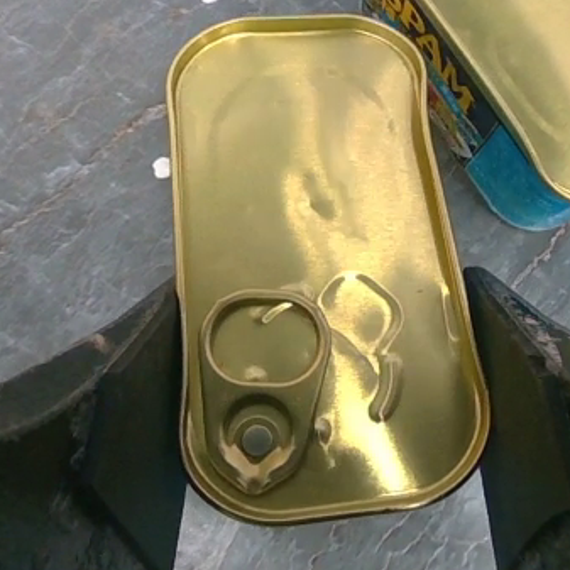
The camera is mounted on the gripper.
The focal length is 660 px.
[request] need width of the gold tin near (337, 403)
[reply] The breadth of the gold tin near (337, 403) is about 2.1 in.
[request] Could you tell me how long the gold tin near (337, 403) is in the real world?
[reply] Judging from the image, the gold tin near (337, 403) is about 3.8 in long.
